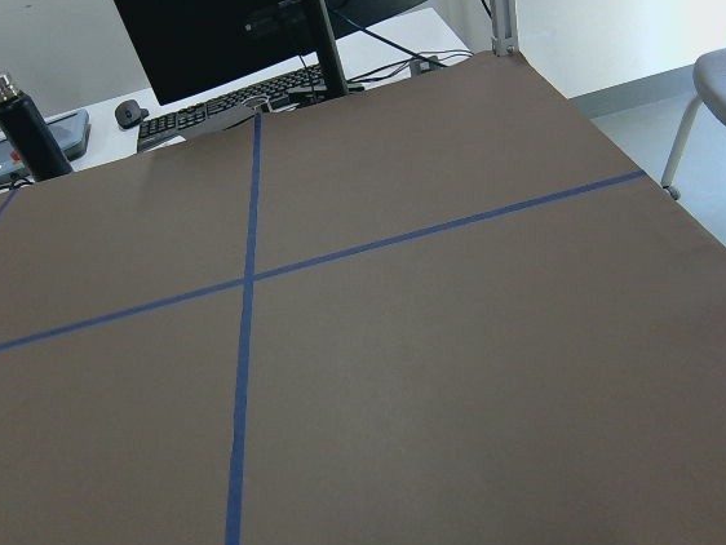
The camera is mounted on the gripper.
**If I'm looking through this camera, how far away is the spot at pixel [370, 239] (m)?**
~0.602 metres

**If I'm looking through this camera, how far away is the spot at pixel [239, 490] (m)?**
~0.410 metres

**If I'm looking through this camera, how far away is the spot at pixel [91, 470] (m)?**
~0.455 metres

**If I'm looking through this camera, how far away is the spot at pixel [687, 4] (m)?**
~2.198 metres

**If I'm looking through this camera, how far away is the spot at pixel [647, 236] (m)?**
~0.509 metres

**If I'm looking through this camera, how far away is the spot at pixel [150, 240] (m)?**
~0.705 metres

